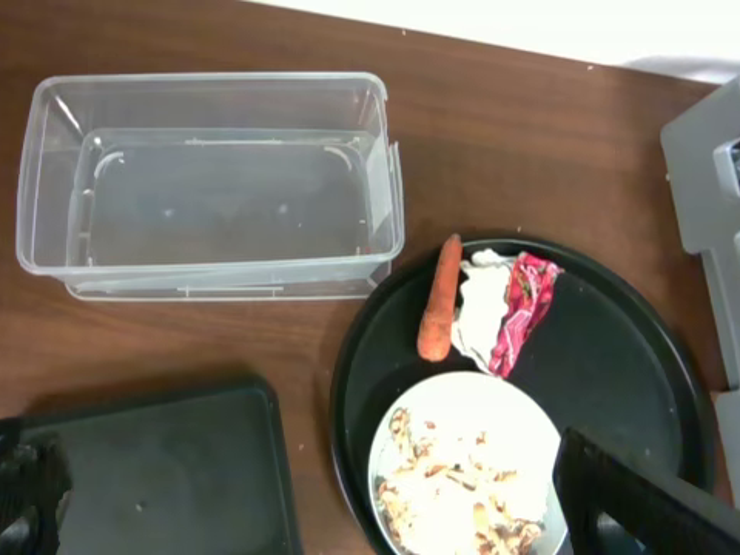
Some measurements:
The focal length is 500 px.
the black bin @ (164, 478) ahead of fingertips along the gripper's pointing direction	25.3 cm
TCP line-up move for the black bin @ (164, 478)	left: 13.8 cm and down: 28.7 cm
